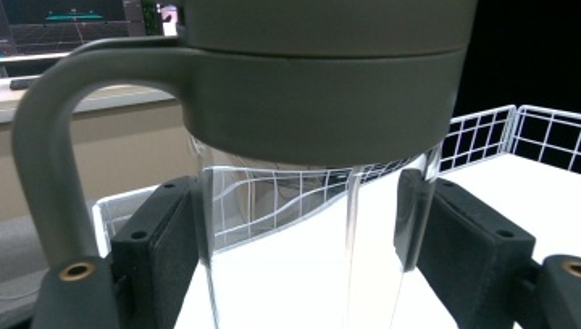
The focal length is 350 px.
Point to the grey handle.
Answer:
[49, 173]

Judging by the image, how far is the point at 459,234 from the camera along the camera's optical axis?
81 mm

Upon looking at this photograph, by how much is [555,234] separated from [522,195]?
5.9 centimetres

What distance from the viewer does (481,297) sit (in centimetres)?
7.4

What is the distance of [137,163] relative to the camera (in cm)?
141.5

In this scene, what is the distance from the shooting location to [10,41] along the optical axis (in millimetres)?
1361

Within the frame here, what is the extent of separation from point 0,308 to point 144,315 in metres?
1.686

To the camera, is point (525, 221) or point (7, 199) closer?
point (525, 221)

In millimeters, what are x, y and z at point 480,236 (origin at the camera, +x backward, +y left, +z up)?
(-75, -40, -15)

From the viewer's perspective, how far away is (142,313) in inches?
2.76

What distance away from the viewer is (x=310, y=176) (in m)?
0.063

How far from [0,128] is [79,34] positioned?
1.871 feet

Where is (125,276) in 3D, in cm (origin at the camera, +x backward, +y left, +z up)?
(-6.8, 3.3, -2.3)

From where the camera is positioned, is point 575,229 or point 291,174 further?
point 575,229

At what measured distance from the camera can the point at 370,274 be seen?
0.245 feet

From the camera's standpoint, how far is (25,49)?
1397mm

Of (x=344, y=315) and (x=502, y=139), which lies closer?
(x=344, y=315)

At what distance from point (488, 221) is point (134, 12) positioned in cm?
181.8
